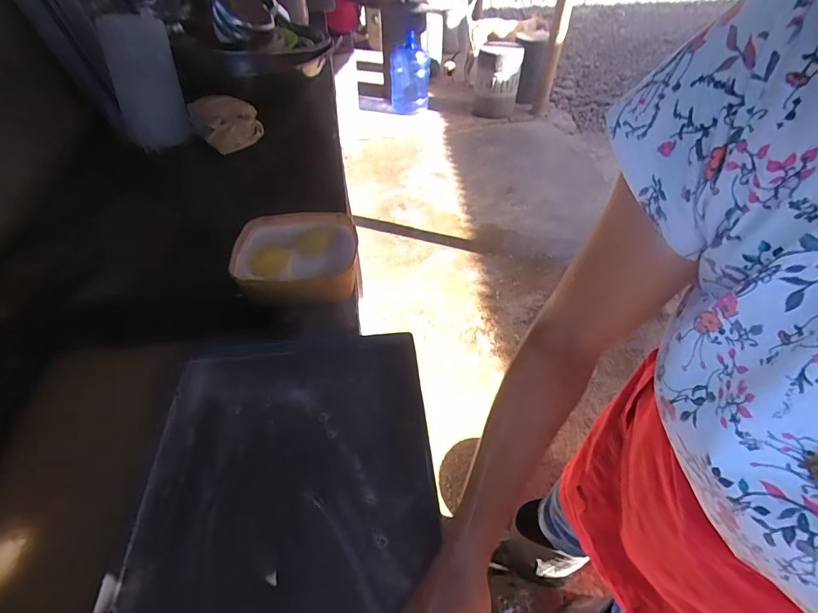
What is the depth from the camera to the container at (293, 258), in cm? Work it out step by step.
Opposite edges: (230, 258), (357, 258)
Real size parallel to the image plane ≈ 21.9 cm
Apparent size = 357 - 230 = 127 px
Focal length ≈ 410 px
Distance from the camera = focal length * real size / apparent size = 410 * 21.9 / 127 = 70.7 cm
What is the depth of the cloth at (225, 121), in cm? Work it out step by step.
Opposite edges: (196, 133), (255, 109)
Real size parallel to the image plane ≈ 16.3 cm
Apparent size = sqrt((255 - 196)^2 + (133 - 109)^2) = 64 px
Distance from the camera = focal length * real size / apparent size = 410 * 16.3 / 64 = 104.4 cm
